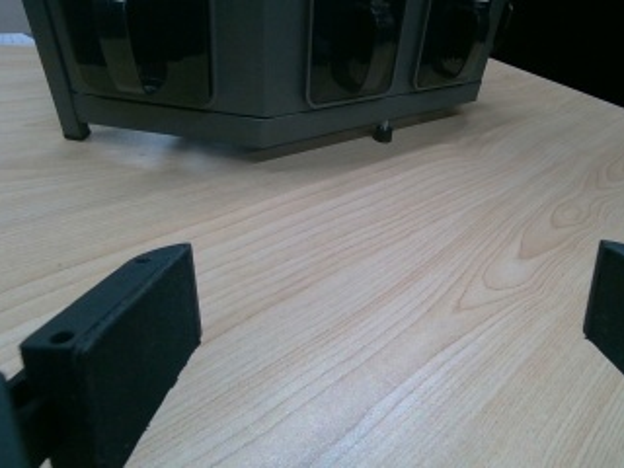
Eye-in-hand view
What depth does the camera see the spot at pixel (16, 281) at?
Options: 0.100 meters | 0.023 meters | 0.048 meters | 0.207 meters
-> 0.207 meters
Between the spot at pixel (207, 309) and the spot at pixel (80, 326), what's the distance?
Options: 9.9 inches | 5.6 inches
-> 5.6 inches
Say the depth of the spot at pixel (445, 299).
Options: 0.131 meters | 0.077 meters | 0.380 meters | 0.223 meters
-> 0.223 meters
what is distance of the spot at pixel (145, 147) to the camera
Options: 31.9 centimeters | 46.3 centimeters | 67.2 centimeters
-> 31.9 centimeters
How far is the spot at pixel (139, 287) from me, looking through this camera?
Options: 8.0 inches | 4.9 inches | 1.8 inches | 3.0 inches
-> 3.0 inches
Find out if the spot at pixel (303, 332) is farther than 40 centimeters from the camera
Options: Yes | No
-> No
